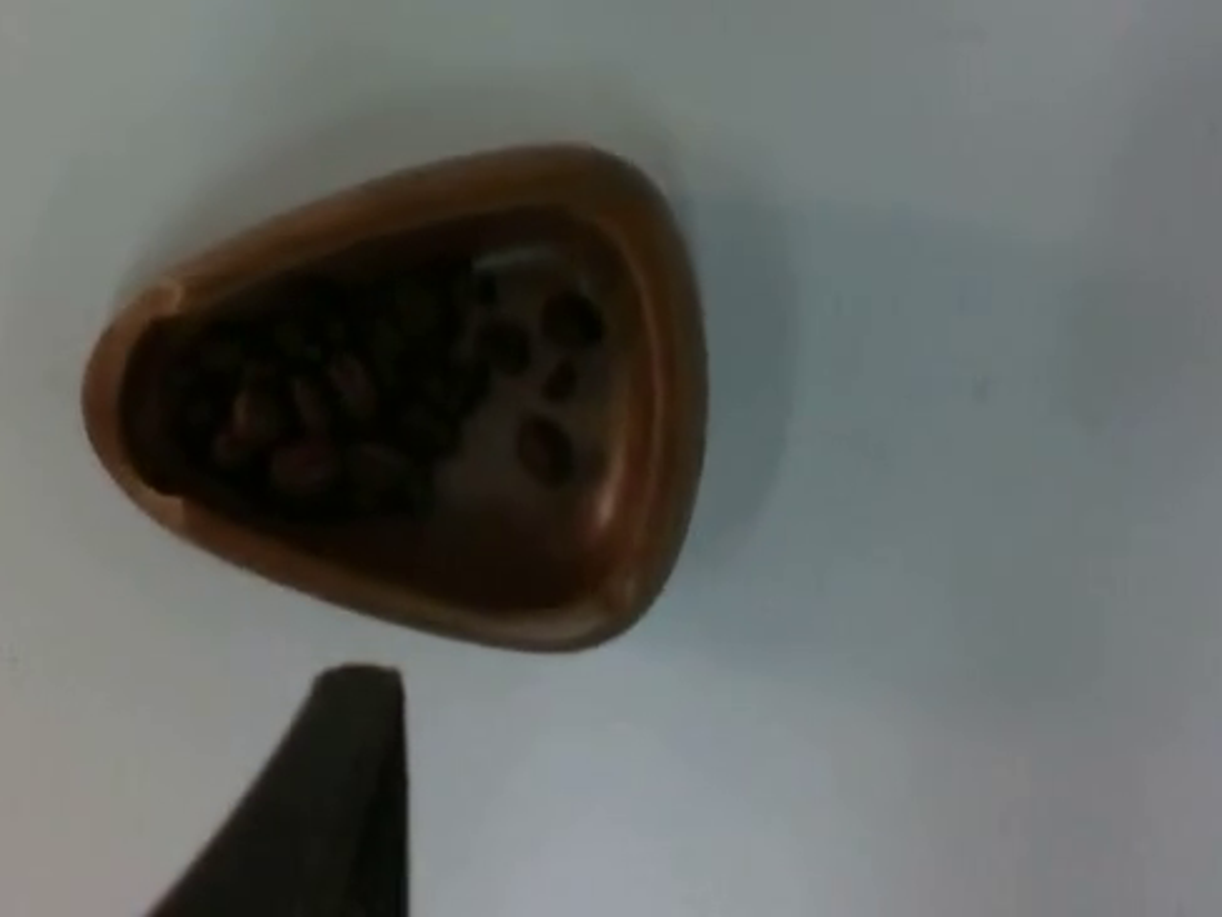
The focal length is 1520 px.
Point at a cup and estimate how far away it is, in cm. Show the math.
Location: (634, 469)
Edge pixels: (83, 398), (707, 398)
Size in pixels = 707 − 83 = 624 px
Real size ≈ 9.7 cm
Depth = focal length × real size / size in pixels = 1520 × 9.7 / 624 = 23.6 cm
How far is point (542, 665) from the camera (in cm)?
25.4
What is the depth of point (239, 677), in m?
0.257
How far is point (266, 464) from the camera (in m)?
0.240
